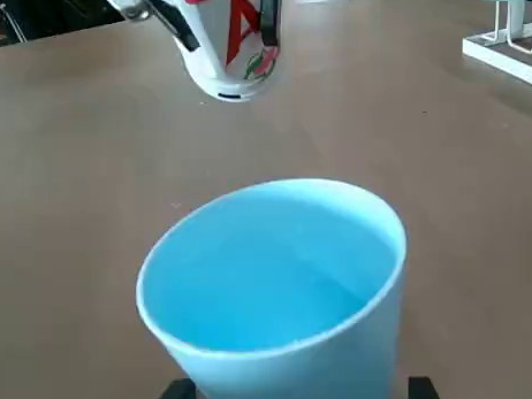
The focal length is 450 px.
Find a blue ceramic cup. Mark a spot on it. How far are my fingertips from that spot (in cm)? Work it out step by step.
Where the fingertips would meet: at (305, 389), depth ≈ 15.6 cm
Blue ceramic cup: at (271, 293), depth ≈ 17.0 cm
Ahead = object depth − fingertip depth = 17.0 − 15.6 = 1.4 cm
Right of the fingertips ≈ -1.4 cm
Down from the fingertips ≈ -3.1 cm
Straight-line distance = √(ahead² + right² + down²) = √(1.4² + (-1.4)² + (-3.1)²) = 3.7 cm
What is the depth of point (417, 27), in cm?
63.1
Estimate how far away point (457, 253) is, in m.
0.238
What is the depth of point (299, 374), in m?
0.110
